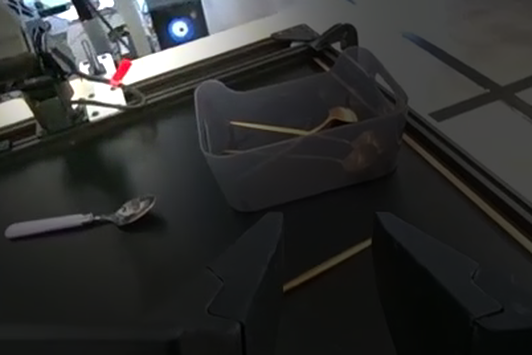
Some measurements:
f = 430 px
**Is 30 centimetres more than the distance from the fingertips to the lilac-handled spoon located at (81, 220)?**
no

